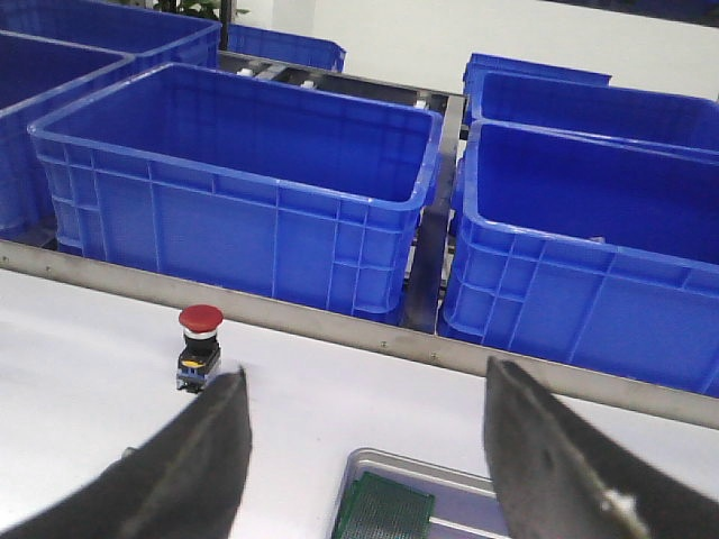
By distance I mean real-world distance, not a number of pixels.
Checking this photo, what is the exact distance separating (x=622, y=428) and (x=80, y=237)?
2.028ft

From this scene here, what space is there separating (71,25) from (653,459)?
124.5 cm

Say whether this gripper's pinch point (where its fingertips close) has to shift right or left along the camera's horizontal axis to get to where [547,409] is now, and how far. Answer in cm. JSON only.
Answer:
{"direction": "right", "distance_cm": 2.8}

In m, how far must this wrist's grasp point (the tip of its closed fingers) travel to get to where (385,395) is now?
0.445

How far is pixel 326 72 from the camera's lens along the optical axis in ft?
4.774

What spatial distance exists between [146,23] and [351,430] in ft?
3.159

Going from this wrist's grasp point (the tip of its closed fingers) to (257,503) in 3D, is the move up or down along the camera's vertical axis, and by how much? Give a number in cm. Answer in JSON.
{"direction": "down", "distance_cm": 15.2}

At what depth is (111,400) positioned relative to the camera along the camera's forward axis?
492mm

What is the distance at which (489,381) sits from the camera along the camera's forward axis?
11.0 cm

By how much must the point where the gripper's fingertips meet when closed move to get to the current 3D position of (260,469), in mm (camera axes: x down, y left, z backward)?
(139, 80, -328)

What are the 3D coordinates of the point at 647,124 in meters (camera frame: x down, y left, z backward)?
(-0.239, -0.525, -1.004)

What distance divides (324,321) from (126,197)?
0.252 metres

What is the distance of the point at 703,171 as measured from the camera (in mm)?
738

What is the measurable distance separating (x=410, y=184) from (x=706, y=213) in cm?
40.6

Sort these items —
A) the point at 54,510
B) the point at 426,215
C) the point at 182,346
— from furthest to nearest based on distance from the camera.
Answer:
the point at 426,215 > the point at 182,346 > the point at 54,510

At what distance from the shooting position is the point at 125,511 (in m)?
0.068

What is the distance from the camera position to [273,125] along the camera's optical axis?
2.743 feet

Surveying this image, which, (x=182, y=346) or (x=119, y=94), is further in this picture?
(x=119, y=94)

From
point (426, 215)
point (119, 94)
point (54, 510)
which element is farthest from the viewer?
point (426, 215)

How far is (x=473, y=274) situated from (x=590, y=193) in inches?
12.95

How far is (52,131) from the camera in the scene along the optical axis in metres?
0.606

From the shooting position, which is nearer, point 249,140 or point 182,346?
point 182,346

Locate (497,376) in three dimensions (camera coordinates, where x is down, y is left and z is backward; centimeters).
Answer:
(2.3, -2.7, -10.4)

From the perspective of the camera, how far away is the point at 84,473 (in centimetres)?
41.9

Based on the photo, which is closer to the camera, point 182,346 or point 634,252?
point 634,252

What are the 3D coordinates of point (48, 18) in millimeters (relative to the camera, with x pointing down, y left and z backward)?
(-487, 628, -1141)

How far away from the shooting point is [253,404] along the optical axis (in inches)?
20.13
